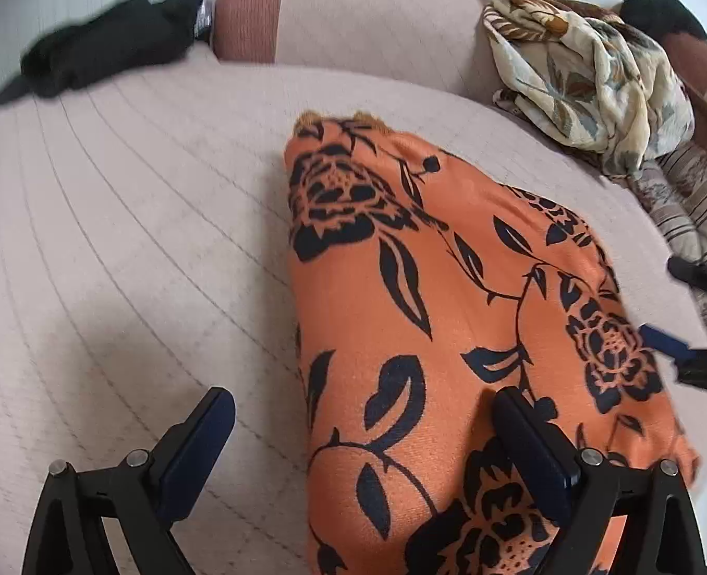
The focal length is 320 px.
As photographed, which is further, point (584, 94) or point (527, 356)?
point (584, 94)

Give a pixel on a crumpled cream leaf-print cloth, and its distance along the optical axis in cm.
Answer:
(586, 77), 31.7 cm

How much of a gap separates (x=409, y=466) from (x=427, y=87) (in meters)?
0.521

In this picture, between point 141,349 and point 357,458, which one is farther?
point 141,349

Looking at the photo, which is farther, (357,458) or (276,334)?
(276,334)

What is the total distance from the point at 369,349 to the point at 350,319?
1.1 cm

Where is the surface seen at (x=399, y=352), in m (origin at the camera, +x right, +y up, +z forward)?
(0.013, -0.019, 0.091)

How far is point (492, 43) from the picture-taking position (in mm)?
364

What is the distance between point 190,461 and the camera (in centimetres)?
7.1

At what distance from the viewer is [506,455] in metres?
0.085

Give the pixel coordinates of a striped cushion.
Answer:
(701, 207)

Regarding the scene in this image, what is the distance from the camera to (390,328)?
0.094 m

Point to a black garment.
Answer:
(106, 46)

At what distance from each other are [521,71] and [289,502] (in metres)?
0.564

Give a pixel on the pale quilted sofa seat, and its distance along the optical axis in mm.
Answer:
[128,232], 157 mm

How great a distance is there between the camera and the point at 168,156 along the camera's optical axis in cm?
19.7

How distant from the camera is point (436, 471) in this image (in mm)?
77

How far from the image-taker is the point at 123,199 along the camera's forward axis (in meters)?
0.168

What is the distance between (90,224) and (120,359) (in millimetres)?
100

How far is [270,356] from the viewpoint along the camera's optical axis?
0.143 m

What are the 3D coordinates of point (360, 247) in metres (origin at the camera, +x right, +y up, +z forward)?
(0.002, 0.014, 0.109)
